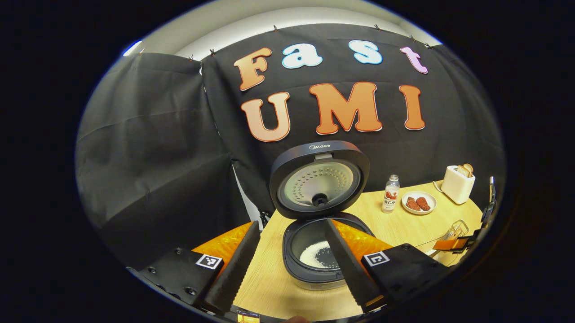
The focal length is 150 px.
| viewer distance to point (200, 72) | 0.787 metres |
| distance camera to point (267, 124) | 0.834 metres |
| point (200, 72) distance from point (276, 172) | 1.229 metres |
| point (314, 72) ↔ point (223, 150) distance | 0.825 metres |
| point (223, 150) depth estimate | 0.951 metres |
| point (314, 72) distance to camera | 0.622 metres |
